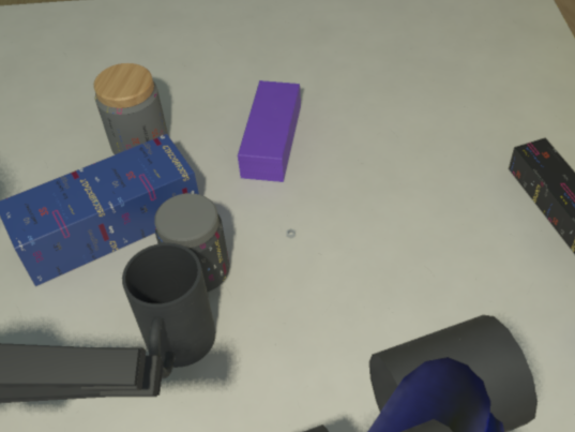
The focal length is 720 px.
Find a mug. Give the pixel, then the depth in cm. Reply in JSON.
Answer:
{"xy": [177, 317], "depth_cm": 65.4}

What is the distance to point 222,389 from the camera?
2.296 ft

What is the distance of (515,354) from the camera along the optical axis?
367 millimetres

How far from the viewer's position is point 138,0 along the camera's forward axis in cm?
113.7

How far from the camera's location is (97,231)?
2.565 ft

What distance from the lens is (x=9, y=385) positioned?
406mm

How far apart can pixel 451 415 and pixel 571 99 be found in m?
0.76

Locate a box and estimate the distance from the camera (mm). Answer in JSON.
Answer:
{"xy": [94, 208], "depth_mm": 769}

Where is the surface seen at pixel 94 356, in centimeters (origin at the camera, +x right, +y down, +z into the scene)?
(-10.7, 7.8, 40.7)

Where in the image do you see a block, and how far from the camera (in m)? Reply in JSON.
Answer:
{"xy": [270, 132], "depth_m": 0.872}

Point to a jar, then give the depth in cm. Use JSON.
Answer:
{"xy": [196, 234], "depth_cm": 70.5}

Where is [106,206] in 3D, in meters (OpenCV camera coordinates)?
(-0.190, -0.010, 0.770)

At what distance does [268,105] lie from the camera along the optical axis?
2.964 feet

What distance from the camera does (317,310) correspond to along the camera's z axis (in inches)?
29.64

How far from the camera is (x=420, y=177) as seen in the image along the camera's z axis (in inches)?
34.21
